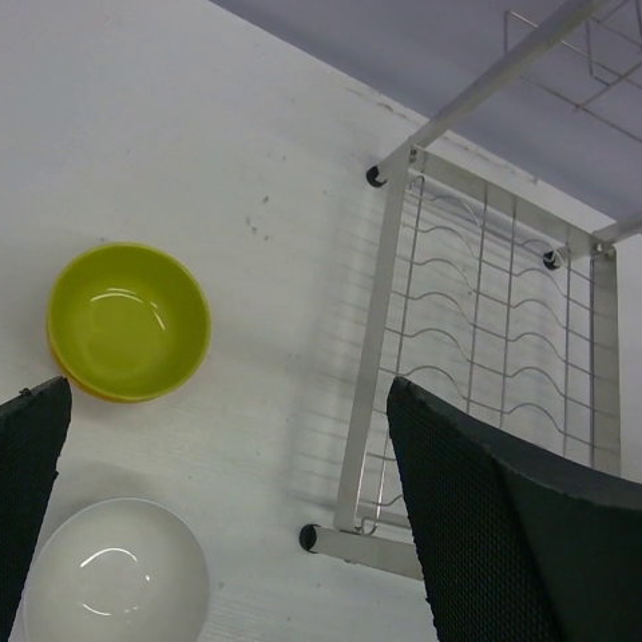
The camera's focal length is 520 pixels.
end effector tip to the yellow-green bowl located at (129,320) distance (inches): 11
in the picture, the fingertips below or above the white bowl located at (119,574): above
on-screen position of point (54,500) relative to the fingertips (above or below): below
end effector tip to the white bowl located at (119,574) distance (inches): 12
